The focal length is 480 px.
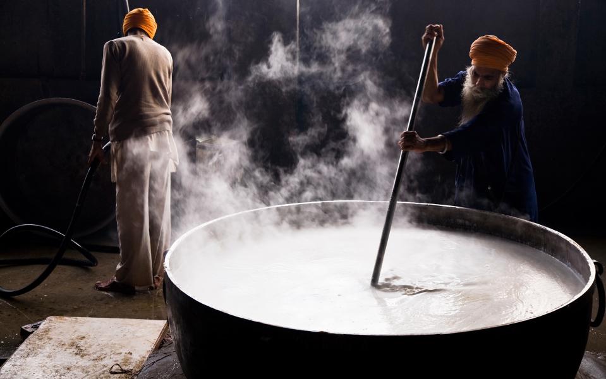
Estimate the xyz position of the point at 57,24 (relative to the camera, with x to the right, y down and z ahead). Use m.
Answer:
(-2.41, -1.62, 4.75)

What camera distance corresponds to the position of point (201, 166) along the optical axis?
15.0 feet

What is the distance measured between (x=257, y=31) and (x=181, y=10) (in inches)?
29.5

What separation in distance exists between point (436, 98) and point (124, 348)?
214 centimetres

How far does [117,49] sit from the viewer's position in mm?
3242

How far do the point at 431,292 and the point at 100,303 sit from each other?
8.30ft

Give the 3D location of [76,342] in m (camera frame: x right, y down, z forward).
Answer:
(-1.09, 0.74, 2.34)

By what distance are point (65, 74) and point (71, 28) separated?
0.45 metres

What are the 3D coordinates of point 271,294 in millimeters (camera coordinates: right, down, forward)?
(-106, 351, 1628)

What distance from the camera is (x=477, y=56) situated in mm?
2445

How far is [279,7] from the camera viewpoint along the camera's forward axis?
452cm

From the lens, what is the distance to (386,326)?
4.53ft

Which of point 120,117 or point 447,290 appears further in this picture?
point 120,117

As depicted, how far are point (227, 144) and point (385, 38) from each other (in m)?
1.96

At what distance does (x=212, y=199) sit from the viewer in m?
4.77

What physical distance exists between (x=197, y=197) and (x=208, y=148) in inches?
20.5

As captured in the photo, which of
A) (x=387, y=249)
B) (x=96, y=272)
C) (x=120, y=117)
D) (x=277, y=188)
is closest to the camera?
(x=387, y=249)

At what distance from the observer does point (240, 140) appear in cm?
473

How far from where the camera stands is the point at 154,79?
340cm

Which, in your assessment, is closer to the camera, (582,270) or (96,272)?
(582,270)

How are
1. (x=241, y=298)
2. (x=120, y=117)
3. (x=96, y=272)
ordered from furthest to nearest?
(x=96, y=272) > (x=120, y=117) > (x=241, y=298)

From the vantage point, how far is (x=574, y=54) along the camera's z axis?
16.2 feet

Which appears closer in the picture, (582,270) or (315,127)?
(582,270)
